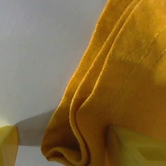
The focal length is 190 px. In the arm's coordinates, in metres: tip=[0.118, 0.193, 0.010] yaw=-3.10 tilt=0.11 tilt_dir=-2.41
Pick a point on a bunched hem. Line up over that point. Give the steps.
Bunched hem: at (72, 143)
Spot straight below the gripper: (62, 134)
Error right in the picture ≈ 0.004 m
Error up in the picture ≈ 0.001 m
Picture right, in the arm's axes = (cos(yaw), sin(yaw)) = (cos(-3.10), sin(-3.10)) = (-0.999, -0.042)
Picture up, in the arm's axes = (-sin(yaw), cos(yaw)) = (0.042, -0.999)
Move = error right × picture right + error up × picture up = 0.004 × (-0.999, -0.042) + 0.001 × (0.042, -0.999) = (-0.004, -0.001) m
New position = tip + move = (0.118, 0.193) + (-0.004, -0.001) = (0.114, 0.192) m
Length of the move = √((-0.004)² + (-0.001)²) = 0.004 m
Lined up already (within 0.02 m)? 0.004 < 0.02, so yes
